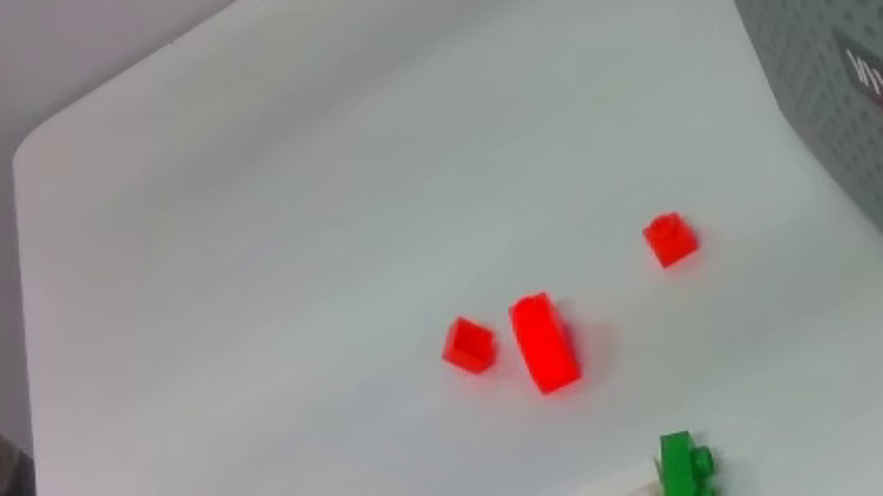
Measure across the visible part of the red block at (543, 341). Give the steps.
True span ≈ 3.7 cm
Edges: (525, 297), (561, 386)
Apparent span = √((561 − 525)² + (386 − 297)²) = 96 px
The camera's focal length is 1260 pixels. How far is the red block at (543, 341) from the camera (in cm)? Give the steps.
Distance = focal length × true span / apparent span = 1260 × 3.7 / 96 = 48.6 cm
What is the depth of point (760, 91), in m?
0.518
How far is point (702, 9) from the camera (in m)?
0.575
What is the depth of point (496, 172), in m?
0.560
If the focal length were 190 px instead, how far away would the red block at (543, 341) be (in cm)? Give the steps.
Distance = focal length × true span / apparent span = 190 × 3.7 / 96 = 7.3 cm
